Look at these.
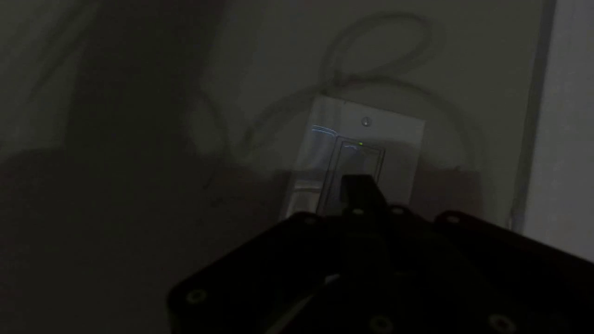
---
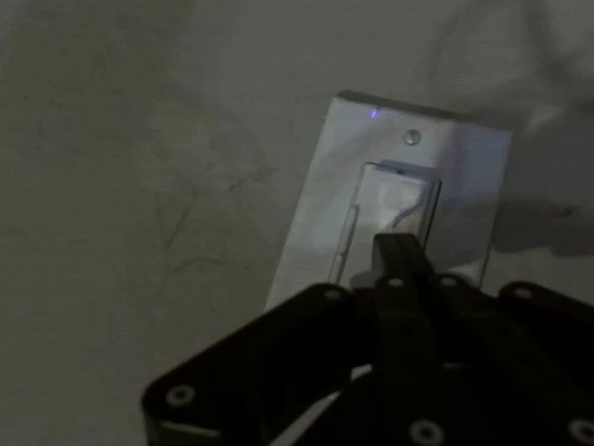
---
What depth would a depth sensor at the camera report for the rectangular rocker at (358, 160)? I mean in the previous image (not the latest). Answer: approx. 23.6cm
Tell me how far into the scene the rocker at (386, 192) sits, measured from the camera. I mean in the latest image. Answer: approx. 19.5cm
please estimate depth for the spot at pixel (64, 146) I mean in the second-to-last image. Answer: approx. 23.6cm
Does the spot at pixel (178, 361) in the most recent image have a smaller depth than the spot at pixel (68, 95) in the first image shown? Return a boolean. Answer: true
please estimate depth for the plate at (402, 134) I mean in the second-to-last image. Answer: approx. 24.2cm
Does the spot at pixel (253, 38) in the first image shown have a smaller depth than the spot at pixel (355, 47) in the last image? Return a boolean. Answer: false
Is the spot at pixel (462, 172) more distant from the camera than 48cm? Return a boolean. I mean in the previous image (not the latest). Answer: false
